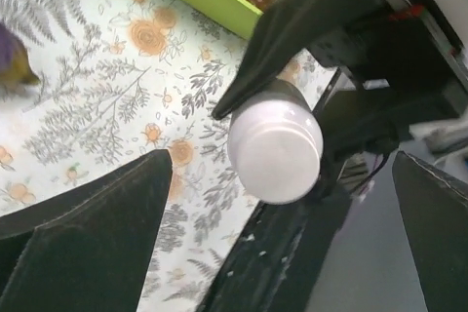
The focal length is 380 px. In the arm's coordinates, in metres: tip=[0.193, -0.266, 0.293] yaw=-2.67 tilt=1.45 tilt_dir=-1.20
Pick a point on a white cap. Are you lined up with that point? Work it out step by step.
White cap: pixel (275, 136)
Where the gripper would land, going straight down: (74, 255)
Offset right in the picture ≈ 0.009 m
Offset up in the picture ≈ 0.019 m
Picture right, in the arm's axes = (cos(yaw), sin(yaw)) = (cos(-2.67), sin(-2.67)) = (-0.891, -0.454)
Picture up, in the arm's axes = (-sin(yaw), cos(yaw)) = (0.454, -0.891)
Move = offset right · picture right + offset up · picture up = 0.009 · (-0.891, -0.454) + 0.019 · (0.454, -0.891) = (0.001, -0.021) m
Target = tip + move = (0.193, -0.266) + (0.001, -0.021) = (0.194, -0.287) m
Length of the move = √(0.001² + (-0.021)²) = 0.021 m
Lined up (within 0.02 m)? 0.021 ≥ 0.02, so no
